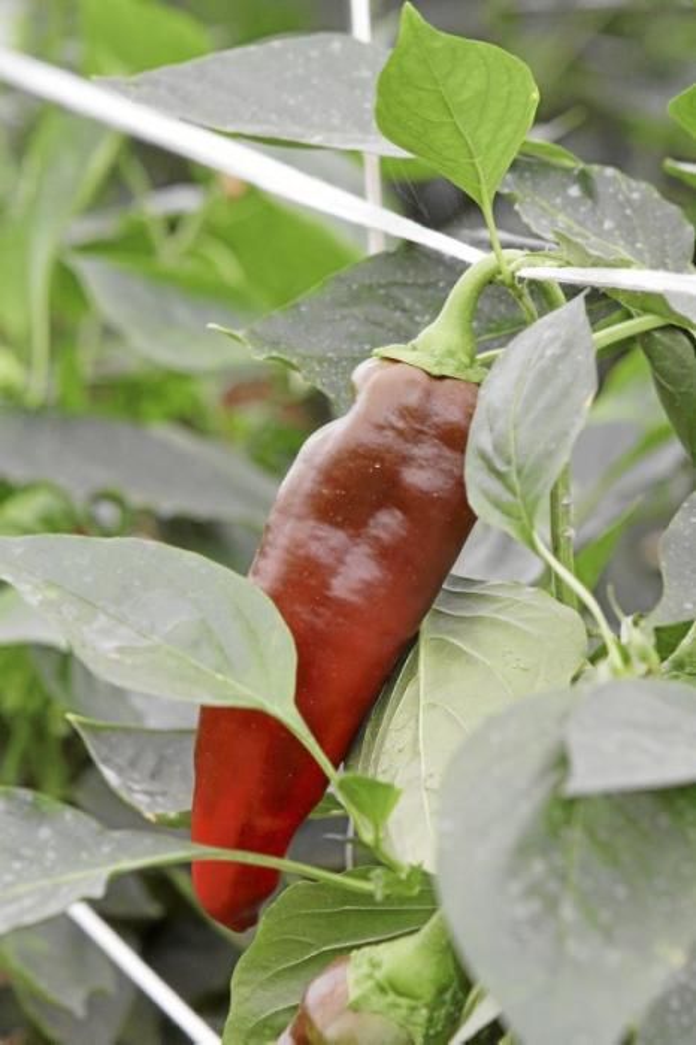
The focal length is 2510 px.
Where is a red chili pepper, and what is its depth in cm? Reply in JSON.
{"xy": [336, 611], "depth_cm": 61.4}
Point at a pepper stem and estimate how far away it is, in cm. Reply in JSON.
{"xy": [453, 327], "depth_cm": 61.7}
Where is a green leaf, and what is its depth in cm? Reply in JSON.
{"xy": [277, 90], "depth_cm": 71.4}
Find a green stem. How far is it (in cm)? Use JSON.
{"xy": [599, 335], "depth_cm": 63.7}
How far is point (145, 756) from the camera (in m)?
0.700
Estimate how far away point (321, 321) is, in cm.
70.4
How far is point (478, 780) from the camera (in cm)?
50.1
